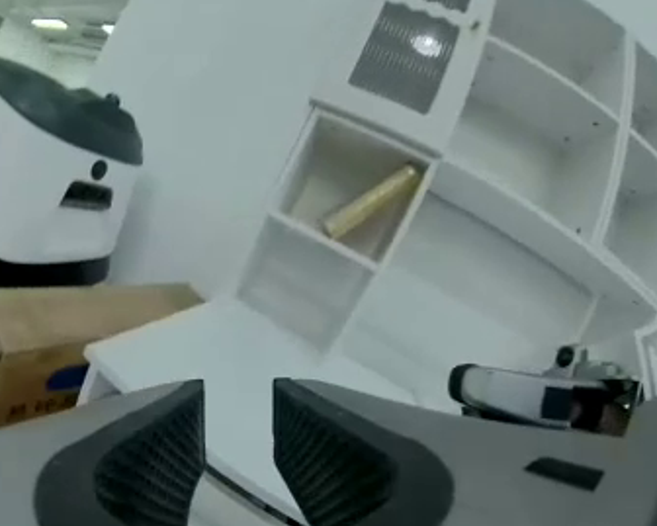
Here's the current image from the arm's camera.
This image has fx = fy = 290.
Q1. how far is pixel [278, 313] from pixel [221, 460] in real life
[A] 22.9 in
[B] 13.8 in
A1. A

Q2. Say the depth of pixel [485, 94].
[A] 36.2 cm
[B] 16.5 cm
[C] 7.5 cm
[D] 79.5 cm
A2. D

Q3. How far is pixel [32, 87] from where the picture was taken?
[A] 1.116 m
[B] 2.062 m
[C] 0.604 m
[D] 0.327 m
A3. D

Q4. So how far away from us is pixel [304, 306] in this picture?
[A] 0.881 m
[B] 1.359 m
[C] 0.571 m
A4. A

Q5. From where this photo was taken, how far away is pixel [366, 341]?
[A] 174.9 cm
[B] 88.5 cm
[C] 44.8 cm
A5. B

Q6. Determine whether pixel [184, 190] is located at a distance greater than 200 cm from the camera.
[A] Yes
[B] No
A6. B

